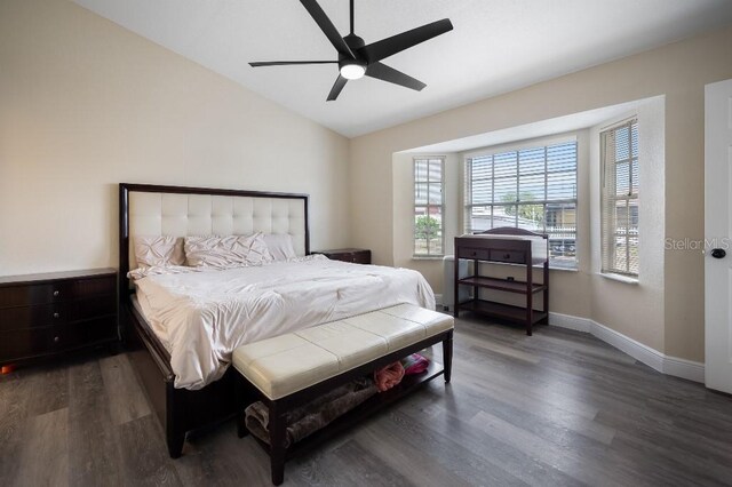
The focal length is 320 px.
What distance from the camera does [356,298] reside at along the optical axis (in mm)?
2494

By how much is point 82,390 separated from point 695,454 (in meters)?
3.91

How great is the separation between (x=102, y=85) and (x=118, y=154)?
69 cm

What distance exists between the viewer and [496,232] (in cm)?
422

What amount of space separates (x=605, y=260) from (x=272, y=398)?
3.58 m

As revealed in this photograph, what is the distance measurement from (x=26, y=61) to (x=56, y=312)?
2267mm

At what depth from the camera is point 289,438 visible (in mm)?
1672

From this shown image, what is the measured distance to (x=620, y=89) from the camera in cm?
280

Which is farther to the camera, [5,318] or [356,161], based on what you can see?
[356,161]

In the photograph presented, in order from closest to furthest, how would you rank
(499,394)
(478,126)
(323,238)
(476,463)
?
1. (476,463)
2. (499,394)
3. (478,126)
4. (323,238)

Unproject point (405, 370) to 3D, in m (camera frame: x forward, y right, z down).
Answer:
(2.37, 0.29, 0.94)

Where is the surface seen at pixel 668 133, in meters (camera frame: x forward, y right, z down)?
(2.57, 2.42, -0.88)

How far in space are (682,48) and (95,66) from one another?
5.20 metres

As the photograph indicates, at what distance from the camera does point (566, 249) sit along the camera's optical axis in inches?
149

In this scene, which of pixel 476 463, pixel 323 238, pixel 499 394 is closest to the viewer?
pixel 476 463

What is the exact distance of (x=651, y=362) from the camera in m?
2.70

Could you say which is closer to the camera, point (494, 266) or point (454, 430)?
point (454, 430)

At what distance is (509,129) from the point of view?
3.59m

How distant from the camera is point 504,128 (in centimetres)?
357

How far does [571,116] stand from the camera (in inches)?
124

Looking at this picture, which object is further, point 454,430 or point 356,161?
point 356,161

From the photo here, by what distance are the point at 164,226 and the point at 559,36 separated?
423cm

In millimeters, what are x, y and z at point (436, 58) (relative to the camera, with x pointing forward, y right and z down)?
(3088, 678, -1780)
